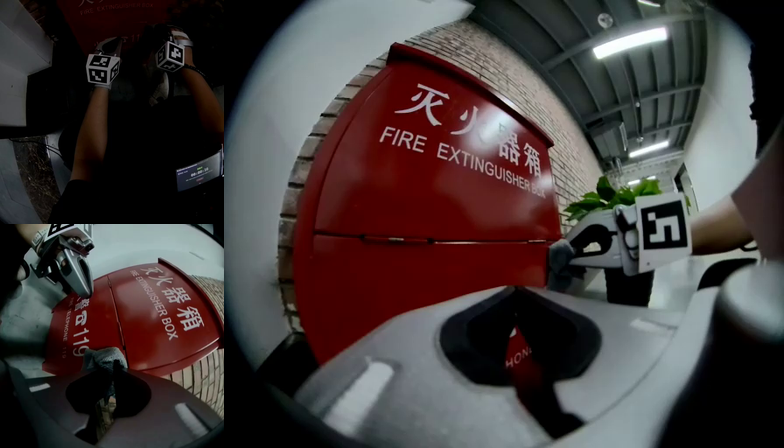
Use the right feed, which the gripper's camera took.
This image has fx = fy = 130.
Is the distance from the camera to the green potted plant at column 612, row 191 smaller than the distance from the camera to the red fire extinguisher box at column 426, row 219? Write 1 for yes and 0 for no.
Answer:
0
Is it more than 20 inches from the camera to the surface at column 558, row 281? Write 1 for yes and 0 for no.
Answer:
0
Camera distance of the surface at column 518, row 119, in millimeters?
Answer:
212 millimeters
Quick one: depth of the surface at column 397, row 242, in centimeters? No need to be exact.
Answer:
8 centimeters
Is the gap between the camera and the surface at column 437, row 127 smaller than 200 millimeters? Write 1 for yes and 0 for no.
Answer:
1
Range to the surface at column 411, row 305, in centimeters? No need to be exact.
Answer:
8 centimeters
